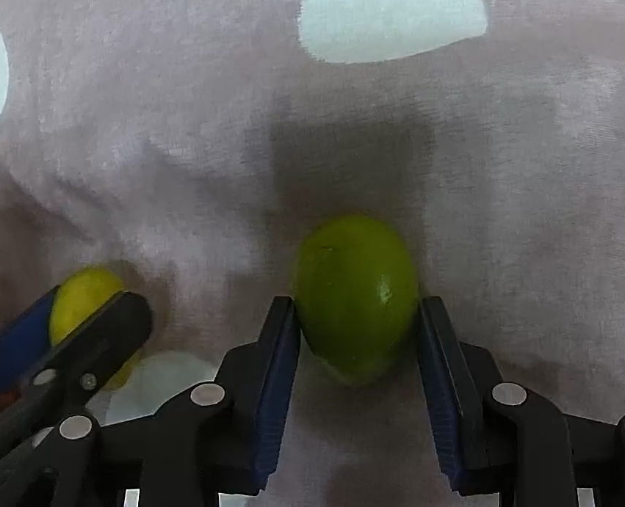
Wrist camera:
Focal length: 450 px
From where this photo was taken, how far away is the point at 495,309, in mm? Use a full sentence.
The point at 495,309 sits 112 mm from the camera.
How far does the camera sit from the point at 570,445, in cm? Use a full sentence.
From the lens, the point at 570,445 is about 6.8 cm away.
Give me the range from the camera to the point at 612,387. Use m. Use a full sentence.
The point at 612,387 is at a depth of 0.089 m.
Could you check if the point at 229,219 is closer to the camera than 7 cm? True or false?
false
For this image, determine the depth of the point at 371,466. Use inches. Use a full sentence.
The estimated depth of the point at 371,466 from the camera is 4.7 in.
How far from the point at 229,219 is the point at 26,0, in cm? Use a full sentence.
The 3D distance between the point at 26,0 and the point at 229,219 comes to 13.4 cm.
